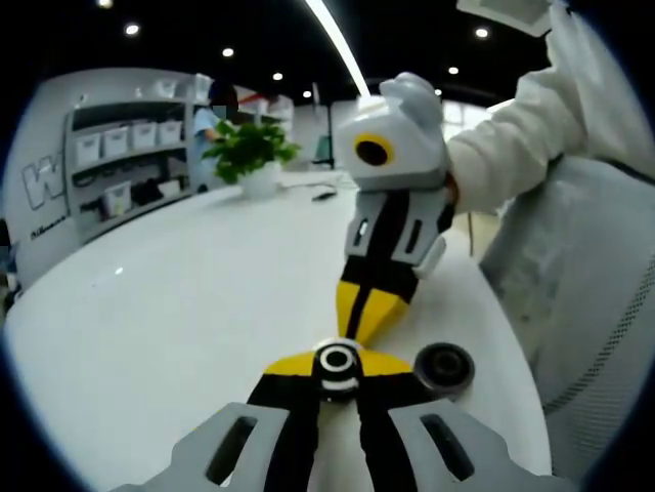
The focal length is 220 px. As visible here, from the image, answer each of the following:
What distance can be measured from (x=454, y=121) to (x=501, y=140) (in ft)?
17.650

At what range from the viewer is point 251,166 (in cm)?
66.8

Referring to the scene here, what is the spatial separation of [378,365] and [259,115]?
12.568ft

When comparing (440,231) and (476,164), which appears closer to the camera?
(440,231)

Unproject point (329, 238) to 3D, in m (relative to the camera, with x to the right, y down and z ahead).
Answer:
(-0.006, -0.021, 0.350)

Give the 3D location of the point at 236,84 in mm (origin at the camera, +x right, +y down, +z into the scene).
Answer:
(-1702, -2960, 2756)

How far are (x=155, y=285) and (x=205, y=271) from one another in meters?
0.081

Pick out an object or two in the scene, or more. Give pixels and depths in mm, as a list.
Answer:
- potted plant (251,153): 652 mm

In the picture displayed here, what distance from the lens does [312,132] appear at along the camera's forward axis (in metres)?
4.647

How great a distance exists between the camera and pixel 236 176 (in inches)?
27.29

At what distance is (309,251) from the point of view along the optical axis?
0.307m

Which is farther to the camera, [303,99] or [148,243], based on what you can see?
[303,99]

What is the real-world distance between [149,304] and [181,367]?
121mm

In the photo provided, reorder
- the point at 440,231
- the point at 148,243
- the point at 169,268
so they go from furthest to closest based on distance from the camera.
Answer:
the point at 148,243, the point at 169,268, the point at 440,231

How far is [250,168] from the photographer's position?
672mm

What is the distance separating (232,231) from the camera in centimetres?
41.1

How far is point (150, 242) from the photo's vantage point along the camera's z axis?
38.1 cm

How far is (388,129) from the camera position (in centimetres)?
11.6
